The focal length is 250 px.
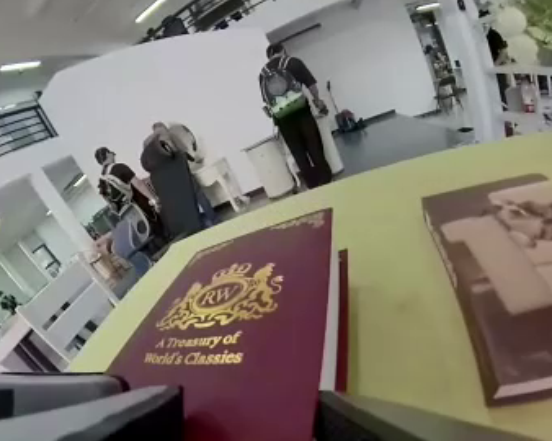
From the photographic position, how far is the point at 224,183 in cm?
341.7

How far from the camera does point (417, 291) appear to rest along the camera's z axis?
21.4 centimetres

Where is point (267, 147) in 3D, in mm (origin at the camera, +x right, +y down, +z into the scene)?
(-98, -865, 2953)

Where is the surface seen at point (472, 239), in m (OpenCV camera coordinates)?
(0.176, 0.010, 0.194)

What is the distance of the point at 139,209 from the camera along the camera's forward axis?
2520mm

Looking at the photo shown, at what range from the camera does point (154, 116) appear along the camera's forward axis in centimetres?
336.0

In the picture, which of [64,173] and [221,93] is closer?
[221,93]

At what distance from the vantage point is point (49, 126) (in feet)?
11.623

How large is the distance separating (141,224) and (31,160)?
107.87 inches

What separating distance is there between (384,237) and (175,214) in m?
1.394

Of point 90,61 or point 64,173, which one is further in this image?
point 64,173

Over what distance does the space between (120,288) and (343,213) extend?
73.49 inches

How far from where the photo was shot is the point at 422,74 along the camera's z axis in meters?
4.795

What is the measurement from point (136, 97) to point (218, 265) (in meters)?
4.083

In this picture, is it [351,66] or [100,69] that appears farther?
[351,66]

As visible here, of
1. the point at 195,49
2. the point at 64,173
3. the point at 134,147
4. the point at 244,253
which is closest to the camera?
the point at 244,253

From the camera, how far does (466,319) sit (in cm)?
15.9

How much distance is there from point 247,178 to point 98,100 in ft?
8.918

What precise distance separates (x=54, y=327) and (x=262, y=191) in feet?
10.805

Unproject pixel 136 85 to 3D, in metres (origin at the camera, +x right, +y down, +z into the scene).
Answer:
(-1.946, -2.049, 3.153)

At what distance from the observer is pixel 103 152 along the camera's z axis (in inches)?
92.28

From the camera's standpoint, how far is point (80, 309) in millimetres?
786

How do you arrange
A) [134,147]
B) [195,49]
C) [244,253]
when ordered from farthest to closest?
[134,147], [195,49], [244,253]
